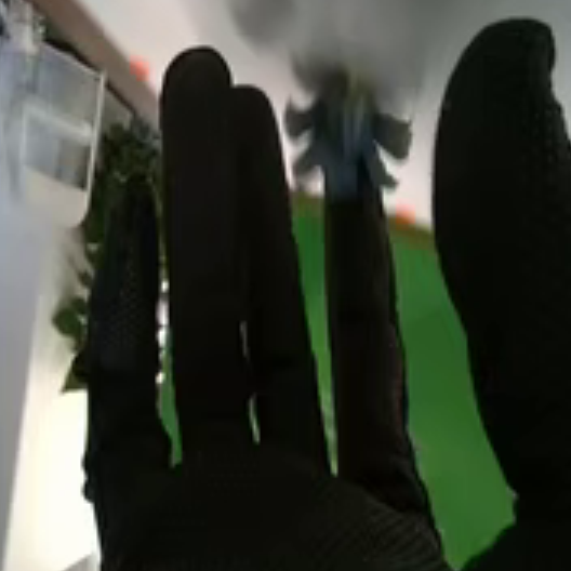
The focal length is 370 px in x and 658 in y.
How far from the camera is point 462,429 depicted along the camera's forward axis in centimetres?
111.4

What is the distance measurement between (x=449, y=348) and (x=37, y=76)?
7.168 ft

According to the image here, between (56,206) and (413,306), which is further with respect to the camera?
(56,206)

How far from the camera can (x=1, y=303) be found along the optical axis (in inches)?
84.15

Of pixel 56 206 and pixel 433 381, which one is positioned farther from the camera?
pixel 56 206

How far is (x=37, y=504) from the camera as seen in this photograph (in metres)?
2.347

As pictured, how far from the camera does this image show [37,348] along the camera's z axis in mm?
2136

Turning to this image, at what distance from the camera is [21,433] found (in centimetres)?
212.6

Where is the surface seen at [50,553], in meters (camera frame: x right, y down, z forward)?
(-1.729, 1.107, 2.559)

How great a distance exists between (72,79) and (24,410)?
116.0 centimetres

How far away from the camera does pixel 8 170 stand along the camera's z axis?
208.7 centimetres

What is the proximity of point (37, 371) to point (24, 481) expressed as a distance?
42.7 centimetres

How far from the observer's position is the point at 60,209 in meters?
2.025

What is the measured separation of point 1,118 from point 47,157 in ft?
1.321

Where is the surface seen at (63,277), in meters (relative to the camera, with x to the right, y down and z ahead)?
(-1.401, -0.029, 2.216)

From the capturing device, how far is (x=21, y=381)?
83.50 inches

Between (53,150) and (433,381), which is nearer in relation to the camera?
(433,381)

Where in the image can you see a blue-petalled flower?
(348,141)
